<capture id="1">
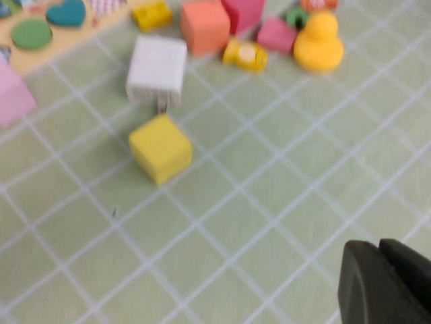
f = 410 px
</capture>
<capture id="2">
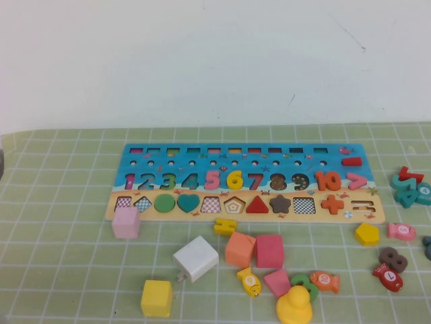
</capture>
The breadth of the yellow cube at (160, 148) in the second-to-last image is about 4 cm.
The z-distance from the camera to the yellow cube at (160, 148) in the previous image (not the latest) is 33 cm.
